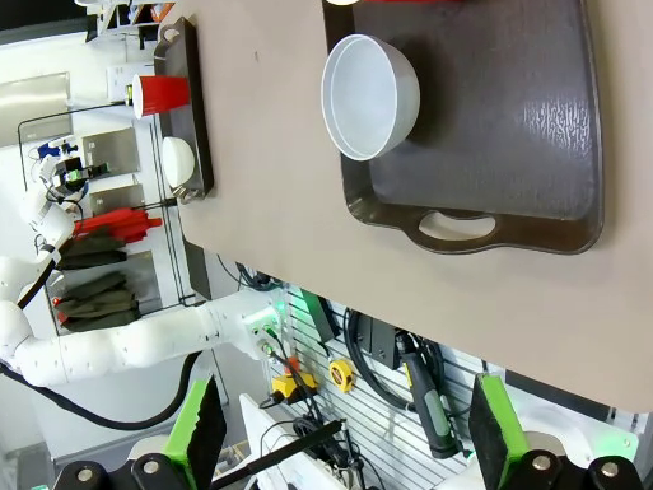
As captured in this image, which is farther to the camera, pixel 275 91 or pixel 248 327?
pixel 248 327

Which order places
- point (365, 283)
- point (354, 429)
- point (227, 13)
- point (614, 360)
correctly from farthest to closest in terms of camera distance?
1. point (354, 429)
2. point (227, 13)
3. point (365, 283)
4. point (614, 360)

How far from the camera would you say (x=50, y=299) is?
139.98 inches

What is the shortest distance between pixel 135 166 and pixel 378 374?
11.799 ft

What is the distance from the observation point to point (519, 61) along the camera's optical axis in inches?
12.09

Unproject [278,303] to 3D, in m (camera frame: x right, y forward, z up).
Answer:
(-0.117, 1.100, -0.140)

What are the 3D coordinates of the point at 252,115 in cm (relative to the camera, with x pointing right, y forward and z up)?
(-11.7, 70.4, 20.5)

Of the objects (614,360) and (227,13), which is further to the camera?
(227,13)

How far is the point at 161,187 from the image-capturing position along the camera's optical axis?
401.0 cm

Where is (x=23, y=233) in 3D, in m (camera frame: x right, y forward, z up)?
(-2.571, 3.341, 0.117)

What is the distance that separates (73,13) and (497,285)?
13.448ft

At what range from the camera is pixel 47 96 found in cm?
321.9

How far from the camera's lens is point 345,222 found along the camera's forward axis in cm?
55.4

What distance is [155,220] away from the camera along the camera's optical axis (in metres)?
4.05

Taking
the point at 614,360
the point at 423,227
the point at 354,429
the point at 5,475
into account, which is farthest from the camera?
the point at 5,475

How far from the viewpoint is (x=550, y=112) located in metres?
0.30

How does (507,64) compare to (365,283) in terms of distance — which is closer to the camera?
(507,64)

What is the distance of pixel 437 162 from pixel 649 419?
369mm

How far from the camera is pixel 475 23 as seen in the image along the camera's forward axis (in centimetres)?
33.0

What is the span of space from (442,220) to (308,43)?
0.29 meters

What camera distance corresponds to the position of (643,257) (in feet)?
0.85

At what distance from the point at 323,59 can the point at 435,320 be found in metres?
0.32

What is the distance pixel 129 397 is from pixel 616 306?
454.0 centimetres
